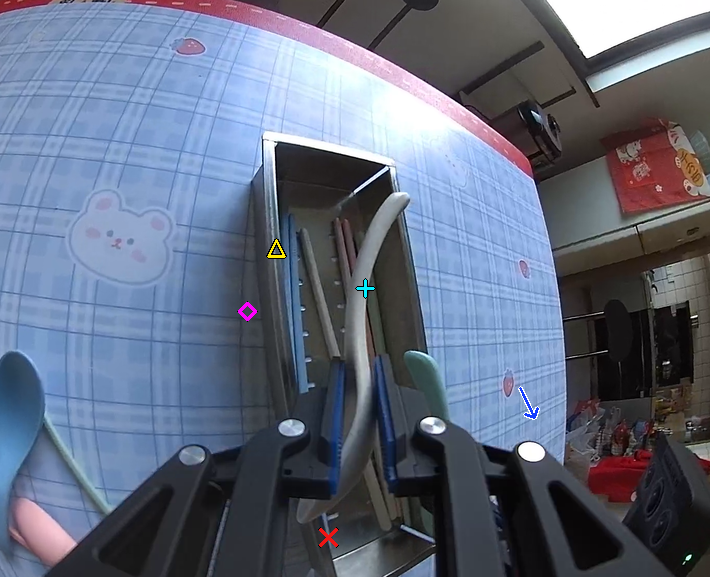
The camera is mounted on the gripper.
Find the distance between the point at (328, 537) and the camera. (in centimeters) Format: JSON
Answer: {"answer_cm": 13}
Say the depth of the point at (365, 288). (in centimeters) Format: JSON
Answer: {"answer_cm": 13}
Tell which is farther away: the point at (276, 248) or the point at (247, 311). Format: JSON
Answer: {"answer": "point at (247, 311)"}
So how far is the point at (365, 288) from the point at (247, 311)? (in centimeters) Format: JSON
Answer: {"answer_cm": 8}
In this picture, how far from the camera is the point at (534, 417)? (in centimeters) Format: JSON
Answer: {"answer_cm": 34}
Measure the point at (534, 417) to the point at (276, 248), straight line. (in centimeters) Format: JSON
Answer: {"answer_cm": 38}
